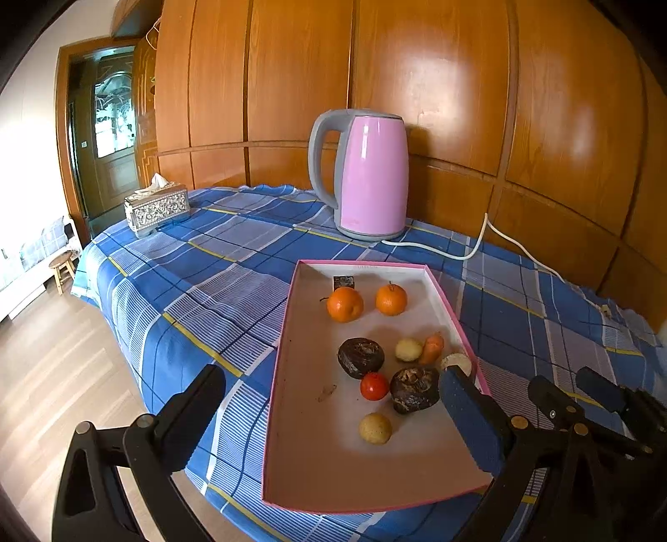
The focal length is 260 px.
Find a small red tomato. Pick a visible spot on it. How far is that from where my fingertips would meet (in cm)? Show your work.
Where the fingertips would meet: pixel (330, 357), depth ≈ 13.1 cm
Small red tomato: pixel (374, 385), depth ≈ 20.4 cm
Ahead = object depth - fingertip depth = 20.4 - 13.1 = 7.3 cm
Right of the fingertips ≈ 3.7 cm
Down from the fingertips ≈ 4.6 cm
Straight-line distance = √(ahead² + right² + down²) = √(7.3² + 3.7² + 4.6²) = 9.4 cm
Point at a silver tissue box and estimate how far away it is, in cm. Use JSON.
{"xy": [157, 206], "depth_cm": 50.3}
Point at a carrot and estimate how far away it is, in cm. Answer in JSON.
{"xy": [432, 347], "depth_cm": 24.4}
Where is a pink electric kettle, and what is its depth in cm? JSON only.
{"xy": [367, 175], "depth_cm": 40.8}
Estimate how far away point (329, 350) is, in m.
0.262
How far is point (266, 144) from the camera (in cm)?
70.3
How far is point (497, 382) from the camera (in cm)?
23.1
